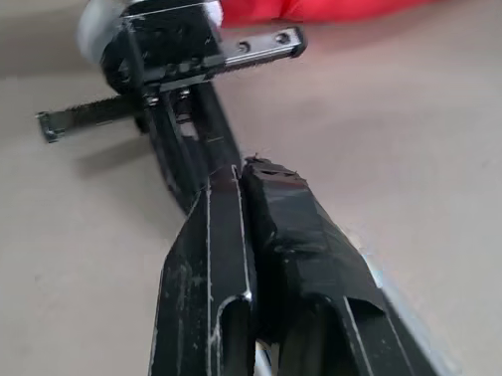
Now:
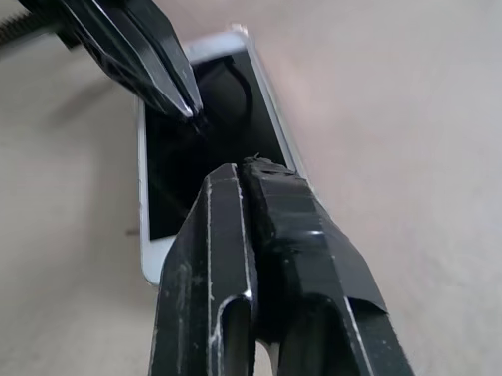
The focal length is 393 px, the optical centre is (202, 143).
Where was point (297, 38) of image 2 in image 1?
[469, 308]
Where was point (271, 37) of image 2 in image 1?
[433, 288]
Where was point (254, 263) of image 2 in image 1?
on the gripper
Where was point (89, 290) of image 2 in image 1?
out of view
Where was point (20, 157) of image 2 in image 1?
[77, 311]
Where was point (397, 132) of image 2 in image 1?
out of view
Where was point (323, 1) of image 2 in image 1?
out of view
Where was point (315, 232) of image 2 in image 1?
on the gripper
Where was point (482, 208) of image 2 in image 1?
out of view
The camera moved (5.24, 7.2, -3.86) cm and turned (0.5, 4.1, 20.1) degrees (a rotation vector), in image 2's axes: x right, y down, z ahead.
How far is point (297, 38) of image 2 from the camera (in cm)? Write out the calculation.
Match in image 1: (469, 308)
Lens distortion: small
Corrected for the turn = (469, 308) rotated by (-0.5, -4.1, -20.1) degrees = (469, 211)
Disparity in y = 211 - 38 = 173 px
Pixels from centre = 211 - 143 = 68 px
Depth = (focal length · move down - pixels from centre · move ahead) / disparity = (393 · 7.2 - 68 · (-3.86)) / 173 = (2829.6 - (-262.48)) / 173 = 3092.08 / 173 = 17.9 cm
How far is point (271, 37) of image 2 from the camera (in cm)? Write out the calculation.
Match in image 1: (433, 288)
Lens distortion: small
Corrected for the turn = (433, 288) rotated by (-0.5, -4.1, -20.1) degrees = (432, 206)
Disparity in y = 206 - 37 = 169 px
Pixels from centre = 206 - 143 = 63 px
Depth = (focal length · move down - pixels from centre · move ahead) / disparity = (393 · 7.2 - 63 · (-3.86)) / 169 = (2829.6 - (-243.18)) / 169 = 3072.78 / 169 = 18.2 cm
